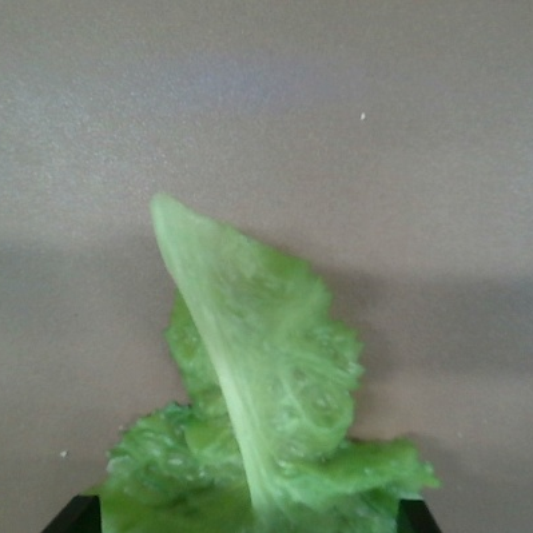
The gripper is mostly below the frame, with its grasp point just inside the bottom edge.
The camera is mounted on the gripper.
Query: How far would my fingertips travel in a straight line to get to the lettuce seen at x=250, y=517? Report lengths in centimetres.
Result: Roughly 1.3 cm.
